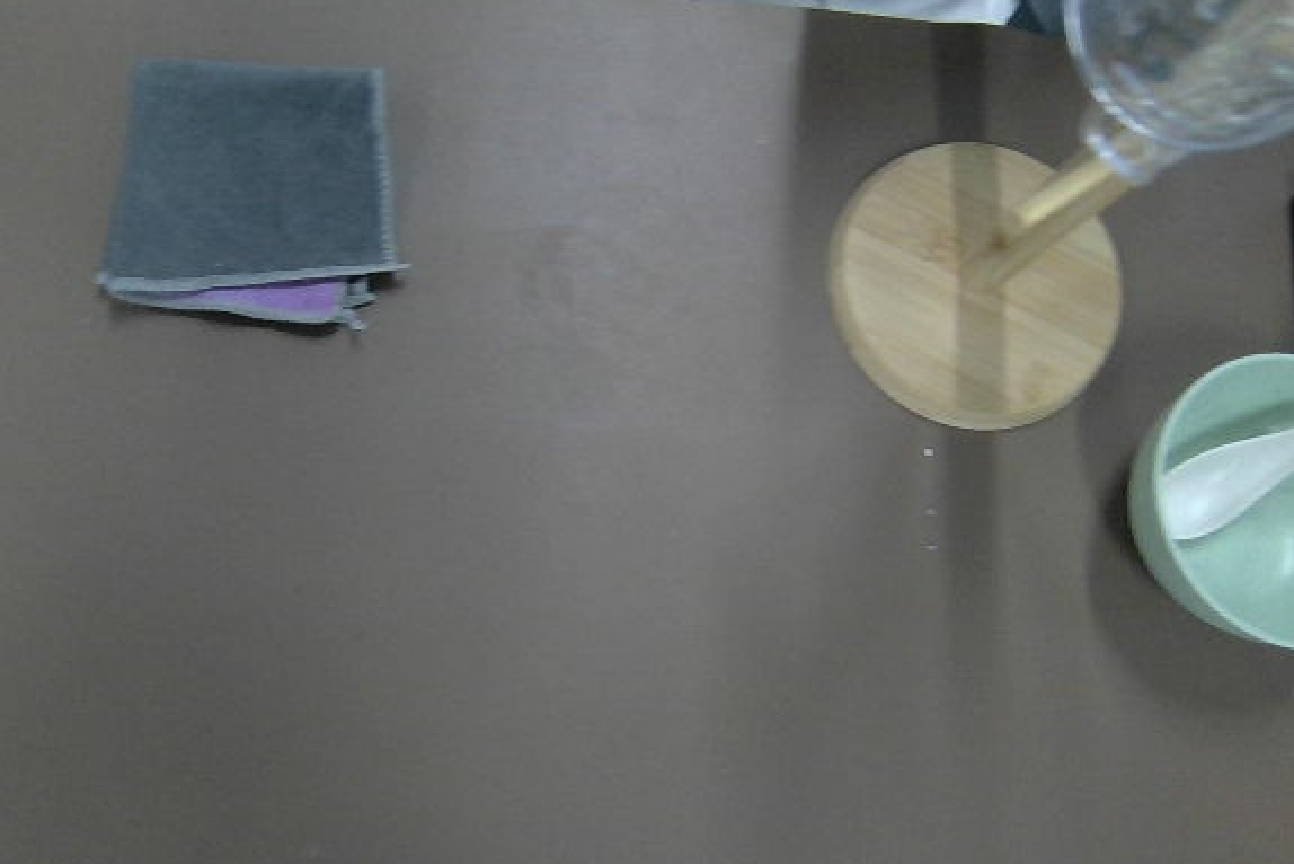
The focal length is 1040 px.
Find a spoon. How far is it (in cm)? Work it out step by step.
Position in the image: (1216, 486)
Edges: (1217, 448), (1247, 508)
Span in the image = √((1247 − 1217)² + (508 − 448)²) = 67 px
Actual span ≈ 3.2 cm
Depth = focal length × actual span ÷ span in the image = 1040 × 3.2 ÷ 67 = 49.7 cm
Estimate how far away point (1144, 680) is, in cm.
49.3
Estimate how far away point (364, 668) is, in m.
0.462
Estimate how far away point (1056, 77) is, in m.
0.557
